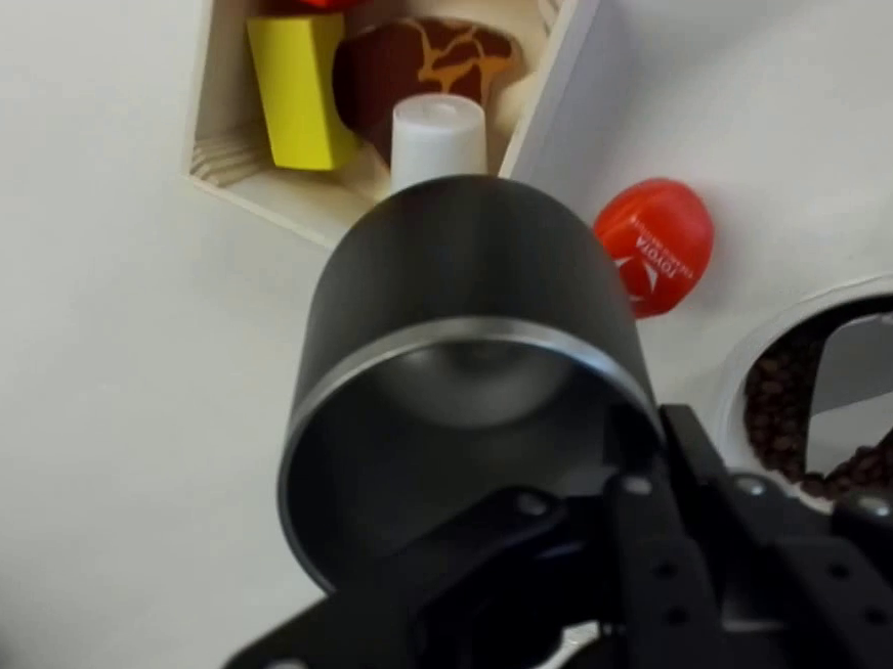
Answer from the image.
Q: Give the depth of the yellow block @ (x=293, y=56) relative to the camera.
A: 308 mm
